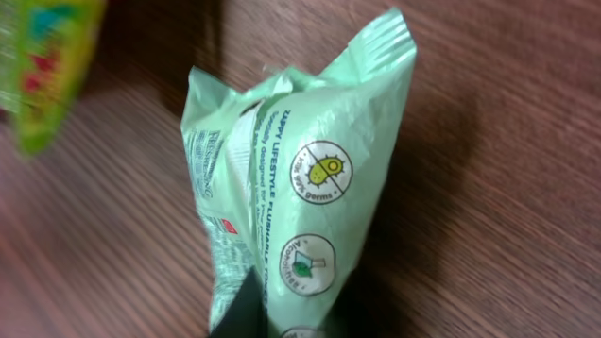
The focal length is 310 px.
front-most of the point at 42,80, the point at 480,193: the point at 480,193
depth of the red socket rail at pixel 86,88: not found
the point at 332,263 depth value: 7 cm
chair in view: 0
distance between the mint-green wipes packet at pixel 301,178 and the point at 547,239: 7 cm
